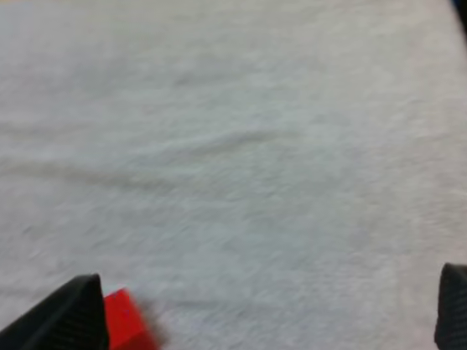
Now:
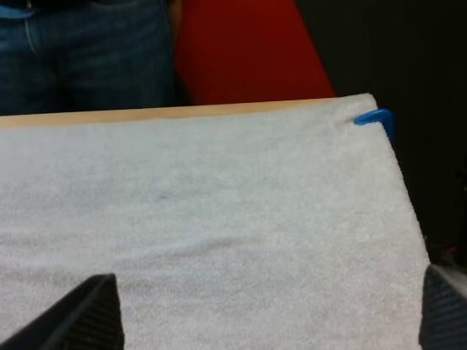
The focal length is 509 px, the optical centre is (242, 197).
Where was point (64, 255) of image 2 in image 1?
[73, 149]
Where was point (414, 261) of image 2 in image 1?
out of view
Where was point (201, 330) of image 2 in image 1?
[229, 238]
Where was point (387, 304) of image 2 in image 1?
[448, 213]
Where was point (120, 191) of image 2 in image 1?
[133, 73]
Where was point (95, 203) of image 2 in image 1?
[105, 87]
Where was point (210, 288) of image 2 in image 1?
[239, 190]
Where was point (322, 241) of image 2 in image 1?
[371, 136]
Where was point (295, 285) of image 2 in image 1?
[338, 188]
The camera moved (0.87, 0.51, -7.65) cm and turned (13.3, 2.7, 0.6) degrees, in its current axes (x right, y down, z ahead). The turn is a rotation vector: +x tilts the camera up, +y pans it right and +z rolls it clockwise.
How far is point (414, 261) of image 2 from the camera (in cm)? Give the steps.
Match in image 1: out of view, so can't triangulate
Depth ≈ 50.6 cm
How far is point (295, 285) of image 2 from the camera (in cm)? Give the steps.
Match in image 1: (338, 188)
Lens distortion: small
Without the rotation = (338, 188) rotated by (-13.3, -2.7, -0.6) degrees = (316, 307)
Shift in y = 307 − 285 = 22 px
Pixels from centre = 307 − 197 = 110 px
Depth = (focal length × move down − pixels from centre × move ahead) / shift = (509 × 0.51 − 110 × (-7.65)) / 22 = (259.59 − (-841.5)) / 22 = 1101.09 / 22 = 50.0 cm
